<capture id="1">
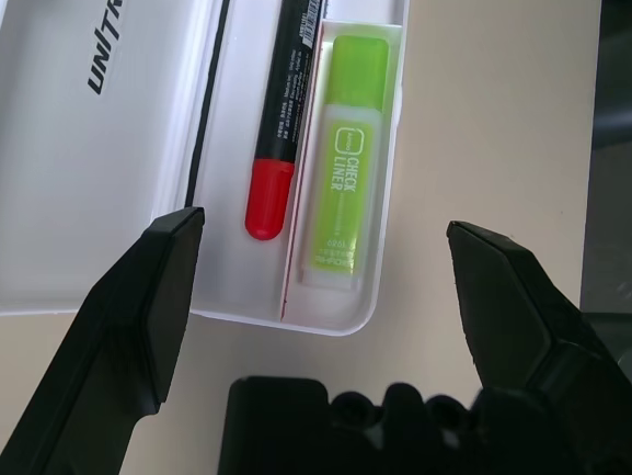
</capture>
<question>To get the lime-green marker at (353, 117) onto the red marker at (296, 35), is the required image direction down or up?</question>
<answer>Up.</answer>
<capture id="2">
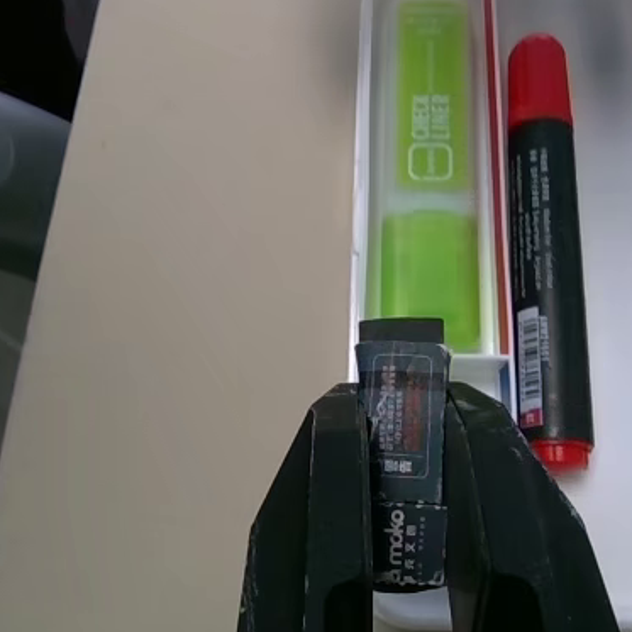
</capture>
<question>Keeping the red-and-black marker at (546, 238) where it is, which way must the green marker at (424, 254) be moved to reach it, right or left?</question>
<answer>Right.</answer>
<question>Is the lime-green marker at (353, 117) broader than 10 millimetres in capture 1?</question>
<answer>Yes.</answer>
